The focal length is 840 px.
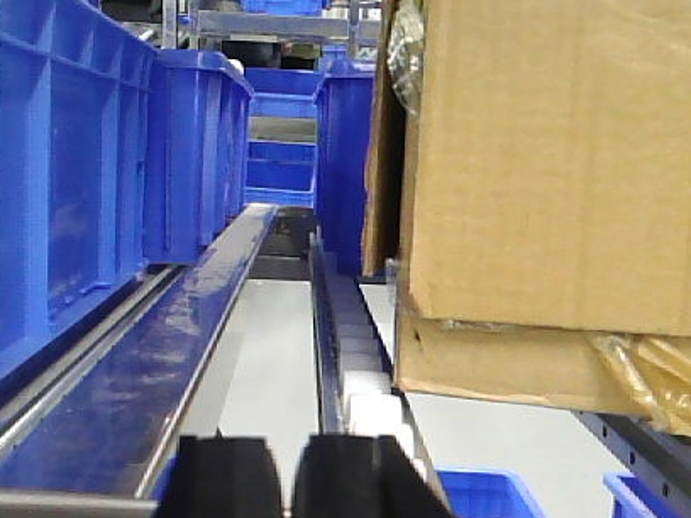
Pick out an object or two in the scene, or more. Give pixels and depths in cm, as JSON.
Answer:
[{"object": "steel channel", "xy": [168, 349], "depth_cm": 38.5}, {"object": "cardboard box", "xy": [610, 126], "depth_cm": 33.2}]

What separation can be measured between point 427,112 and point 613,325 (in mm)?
113

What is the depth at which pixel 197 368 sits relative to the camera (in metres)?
0.368

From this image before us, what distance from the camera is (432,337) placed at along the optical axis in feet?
1.156

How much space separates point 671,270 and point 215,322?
21.6 cm

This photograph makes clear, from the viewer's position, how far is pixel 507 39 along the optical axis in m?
0.329

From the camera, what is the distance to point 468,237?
0.337 meters

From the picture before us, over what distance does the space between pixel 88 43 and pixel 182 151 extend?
23.0 cm

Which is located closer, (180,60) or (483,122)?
(483,122)

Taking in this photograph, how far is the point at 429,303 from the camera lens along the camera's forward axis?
0.339 m

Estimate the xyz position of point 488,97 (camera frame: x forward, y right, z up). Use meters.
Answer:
(0.332, 0.055, 0.063)

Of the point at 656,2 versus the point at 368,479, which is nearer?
the point at 368,479

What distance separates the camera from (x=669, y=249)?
13.36 inches

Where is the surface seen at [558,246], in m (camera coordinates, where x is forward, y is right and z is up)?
(0.338, 0.083, 0.005)

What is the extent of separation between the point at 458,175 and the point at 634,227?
72 millimetres

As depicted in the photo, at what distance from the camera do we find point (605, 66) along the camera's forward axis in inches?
13.00

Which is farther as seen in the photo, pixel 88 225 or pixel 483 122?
pixel 88 225

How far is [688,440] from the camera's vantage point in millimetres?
368
